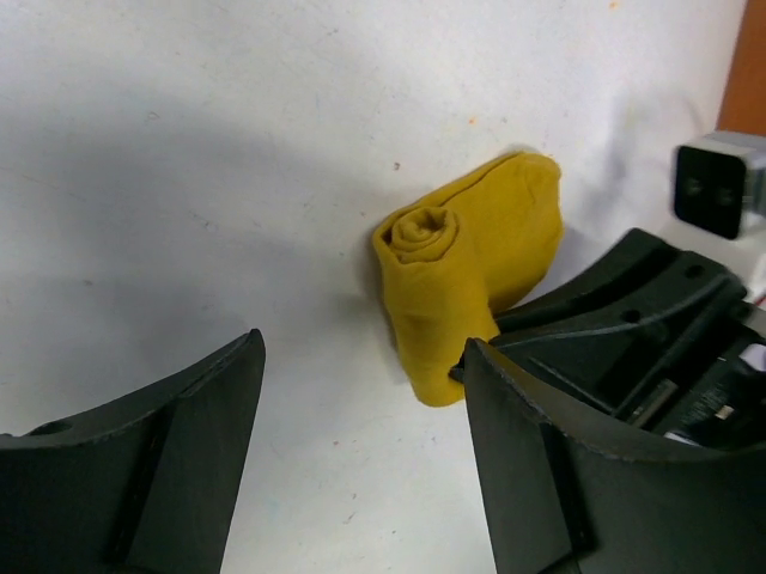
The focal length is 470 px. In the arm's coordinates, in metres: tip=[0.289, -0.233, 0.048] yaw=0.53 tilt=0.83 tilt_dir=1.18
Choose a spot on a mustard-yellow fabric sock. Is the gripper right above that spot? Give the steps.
Mustard-yellow fabric sock: at (463, 251)
Going straight down, the gripper lands at: (299, 305)
Offset right in the image ≈ 0.051 m
Offset up in the image ≈ 0.019 m
Image right, in the arm's axes = (cos(yaw), sin(yaw)) = (cos(0.53), sin(0.53)) = (0.863, 0.506)
Image up, in the arm's axes = (-sin(yaw), cos(yaw)) = (-0.506, 0.863)
Move = offset right * image right + offset up * image up = 0.051 * (0.863, 0.506) + 0.019 * (-0.506, 0.863) = (0.034, 0.042) m
New position = tip + move = (0.289, -0.233) + (0.034, 0.042) = (0.323, -0.191) m
Length of the move = sqrt(0.034^2 + 0.042^2) = 0.054 m
Lined up (within 0.02 m)? 0.054 >= 0.02, so no
